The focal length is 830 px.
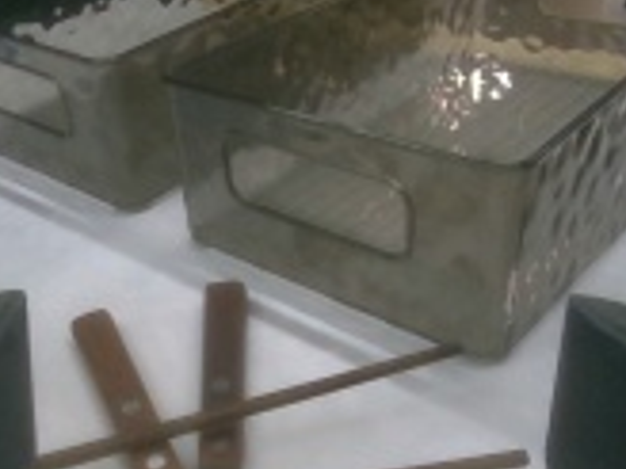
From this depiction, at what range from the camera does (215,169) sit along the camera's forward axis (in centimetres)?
33.4

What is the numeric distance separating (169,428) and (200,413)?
0.44 inches

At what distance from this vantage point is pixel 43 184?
42.0 centimetres

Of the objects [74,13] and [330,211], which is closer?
[330,211]

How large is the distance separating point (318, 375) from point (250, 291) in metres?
0.058

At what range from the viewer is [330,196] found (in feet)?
1.025

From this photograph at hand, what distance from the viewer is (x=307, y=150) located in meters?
0.293

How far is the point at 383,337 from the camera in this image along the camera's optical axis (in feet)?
1.002

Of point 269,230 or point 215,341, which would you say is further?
point 269,230

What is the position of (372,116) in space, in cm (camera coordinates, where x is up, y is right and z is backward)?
(6.3, 3.0, -45.7)

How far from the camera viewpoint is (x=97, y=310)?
12.12 inches

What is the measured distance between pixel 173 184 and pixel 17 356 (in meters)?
0.320

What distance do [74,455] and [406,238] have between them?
130 mm

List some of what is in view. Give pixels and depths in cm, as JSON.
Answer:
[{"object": "handles", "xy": [127, 394], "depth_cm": 26.7}, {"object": "bins", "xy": [479, 101], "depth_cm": 47.7}]

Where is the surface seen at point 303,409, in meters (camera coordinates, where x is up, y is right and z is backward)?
(-0.058, -0.004, -0.274)

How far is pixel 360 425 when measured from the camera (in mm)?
268

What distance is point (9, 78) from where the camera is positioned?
401 mm
